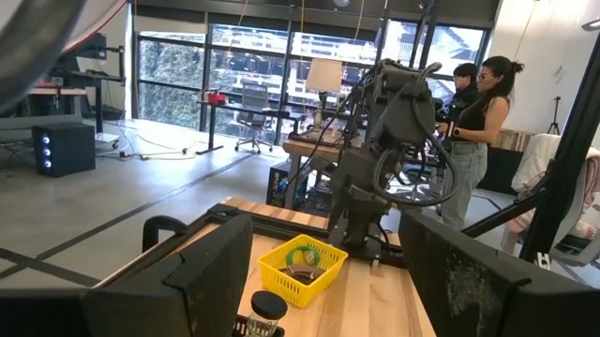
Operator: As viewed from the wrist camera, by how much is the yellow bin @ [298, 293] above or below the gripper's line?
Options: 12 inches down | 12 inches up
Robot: 12 inches down
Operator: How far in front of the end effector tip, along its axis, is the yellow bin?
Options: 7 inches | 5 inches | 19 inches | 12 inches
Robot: 12 inches
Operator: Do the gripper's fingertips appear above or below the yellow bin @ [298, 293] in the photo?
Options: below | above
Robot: above
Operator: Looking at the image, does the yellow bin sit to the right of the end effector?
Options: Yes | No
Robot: No
